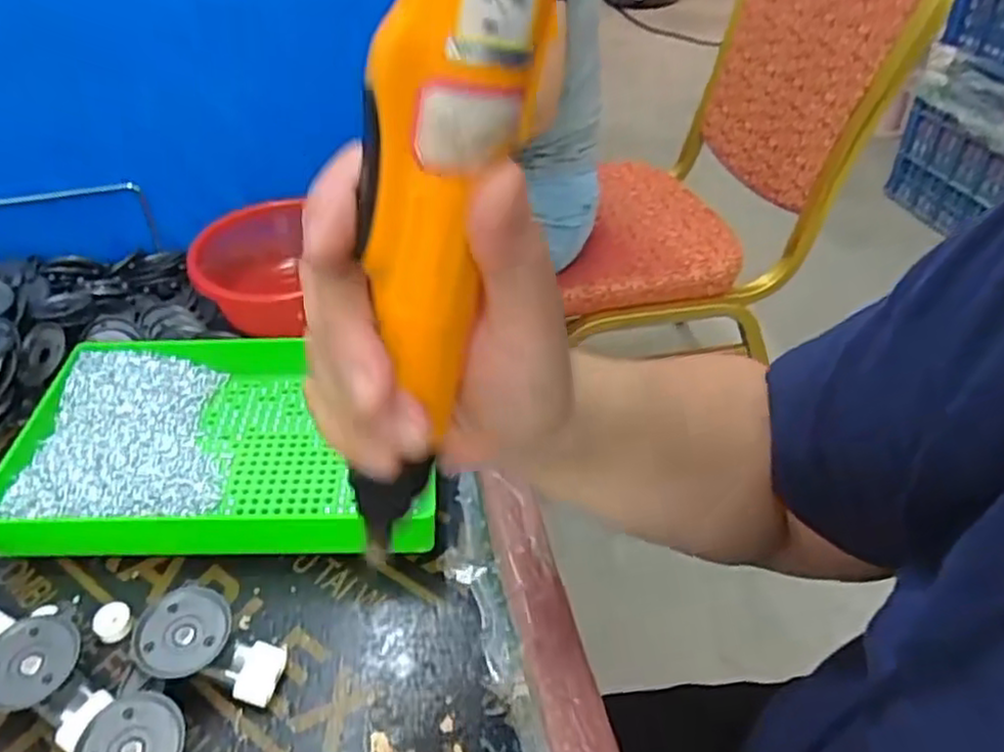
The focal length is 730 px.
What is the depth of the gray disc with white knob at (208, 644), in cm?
34.2
